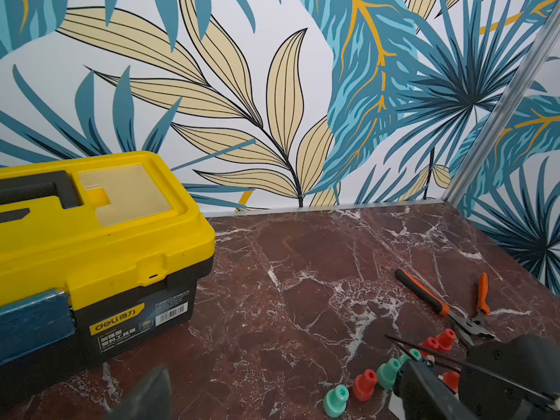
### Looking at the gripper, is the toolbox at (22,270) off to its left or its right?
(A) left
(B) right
A

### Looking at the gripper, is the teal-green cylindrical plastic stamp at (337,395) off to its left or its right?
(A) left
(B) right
B

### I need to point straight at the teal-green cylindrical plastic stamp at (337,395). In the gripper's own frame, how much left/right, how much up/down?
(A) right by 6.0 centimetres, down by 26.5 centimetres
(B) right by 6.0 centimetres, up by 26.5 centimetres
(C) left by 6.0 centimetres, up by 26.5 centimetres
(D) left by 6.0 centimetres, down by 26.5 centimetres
A

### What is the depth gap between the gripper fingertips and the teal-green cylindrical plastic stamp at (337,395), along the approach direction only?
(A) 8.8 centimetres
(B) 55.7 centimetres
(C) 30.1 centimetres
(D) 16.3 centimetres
D

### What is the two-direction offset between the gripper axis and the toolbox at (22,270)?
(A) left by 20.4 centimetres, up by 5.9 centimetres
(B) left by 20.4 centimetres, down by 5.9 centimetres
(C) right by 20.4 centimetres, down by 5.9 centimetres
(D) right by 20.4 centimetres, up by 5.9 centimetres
B

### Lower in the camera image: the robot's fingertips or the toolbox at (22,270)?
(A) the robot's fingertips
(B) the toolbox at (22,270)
A

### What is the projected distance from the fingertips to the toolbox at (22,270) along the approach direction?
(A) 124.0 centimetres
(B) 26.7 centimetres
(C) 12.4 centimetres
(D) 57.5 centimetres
C

